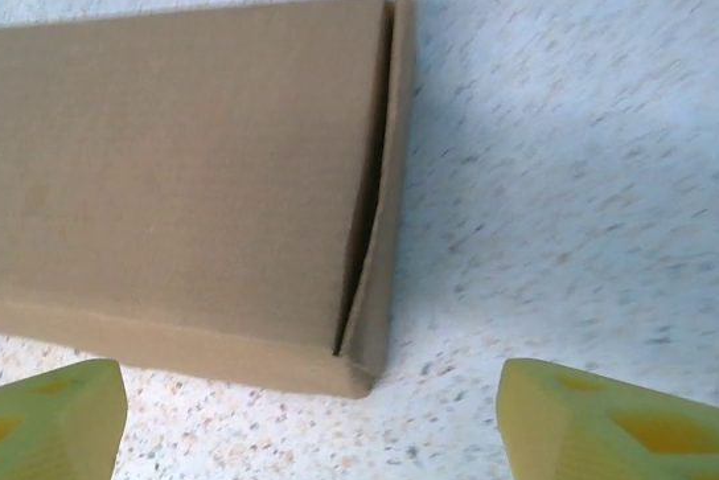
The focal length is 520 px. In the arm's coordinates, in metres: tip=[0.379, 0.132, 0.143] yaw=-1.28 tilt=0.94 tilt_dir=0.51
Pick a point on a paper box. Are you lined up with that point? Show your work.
Paper box: at (155, 161)
Going straight down, the gripper lands at: (402, 416)
Offset right in the picture ≈ -0.091 m
Offset up in the picture ≈ 0.101 m
Picture right, in the arm's axes = (cos(yaw), sin(yaw)) = (cos(-1.28), sin(-1.28)) = (0.287, -0.958)
Picture up, in the arm's axes = (-sin(yaw), cos(yaw)) = (0.958, 0.287)
Move = offset right × picture right + offset up × picture up = -0.091 × (0.287, -0.958) + 0.101 × (0.958, 0.287) = (0.071, 0.116) m
Goal = tip + move = (0.379, 0.132) + (0.071, 0.116) = (0.450, 0.248) m
Length of the move = √(0.071² + 0.116²) = 0.136 m
Lined up (within 0.02 m)? 0.136 ≥ 0.02, so no
